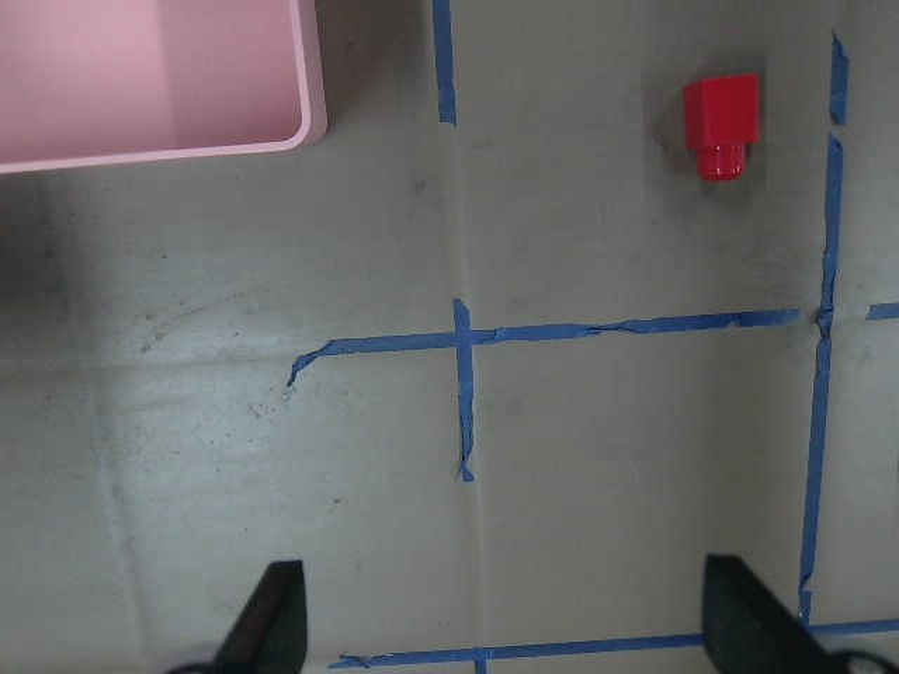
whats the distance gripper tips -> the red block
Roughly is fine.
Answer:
31 centimeters
